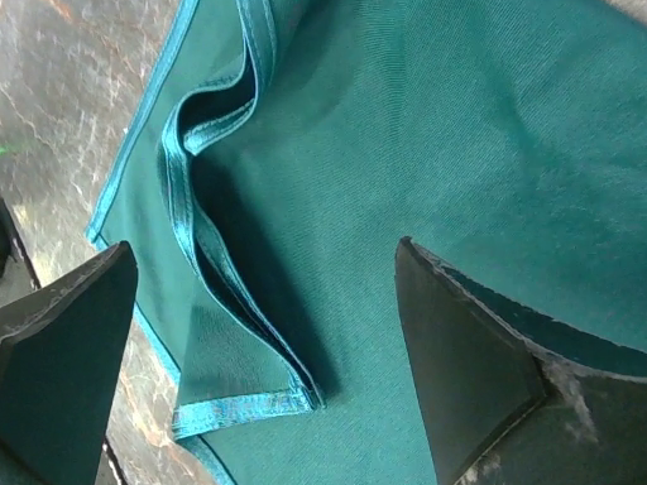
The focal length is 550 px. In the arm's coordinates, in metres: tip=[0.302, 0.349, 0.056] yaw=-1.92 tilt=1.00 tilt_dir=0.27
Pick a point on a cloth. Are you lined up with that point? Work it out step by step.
Cloth: at (401, 92)
Going straight down, the gripper lands at: (361, 227)
Error right in the picture ≈ 0.014 m
Error up in the picture ≈ 0.044 m
Picture right, in the arm's axes = (cos(yaw), sin(yaw)) = (cos(-1.92), sin(-1.92)) = (-0.342, -0.940)
Picture up, in the arm's axes = (-sin(yaw), cos(yaw)) = (0.940, -0.342)
Move = error right × picture right + error up × picture up = 0.014 × (-0.342, -0.940) + 0.044 × (0.940, -0.342) = (0.037, -0.028) m
New position = tip + move = (0.302, 0.349) + (0.037, -0.028) = (0.339, 0.321) m
Length of the move = √(0.037² + (-0.028)²) = 0.046 m
Lined up (within 0.02 m)? 0.046 ≥ 0.02, so no
